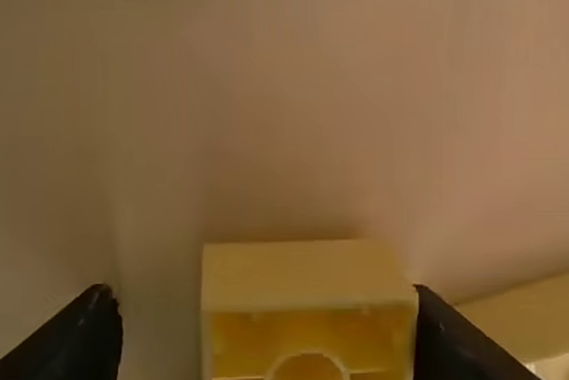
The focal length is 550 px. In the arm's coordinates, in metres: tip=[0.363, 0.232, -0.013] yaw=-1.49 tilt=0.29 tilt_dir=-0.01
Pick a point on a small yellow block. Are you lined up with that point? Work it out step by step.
Small yellow block: at (303, 276)
Going straight down, the gripper lands at: (256, 316)
Error right in the image ≈ 0.008 m
Error up in the image ≈ 0.009 m
Image right, in the arm's axes = (cos(yaw), sin(yaw)) = (cos(-1.49), sin(-1.49)) = (0.081, -0.997)
Image up, in the arm's axes = (-sin(yaw), cos(yaw)) = (0.997, 0.081)
Move = error right × image right + error up × image up = 0.008 × (0.081, -0.997) + 0.009 × (0.997, 0.081) = (0.010, -0.007) m
New position = tip + move = (0.363, 0.232) + (0.010, -0.007) = (0.373, 0.225) m
Distance to move = √(0.010² + (-0.007)²) = 0.012 m
Lined up (within 0.02 m)? 0.012 < 0.02, so yes
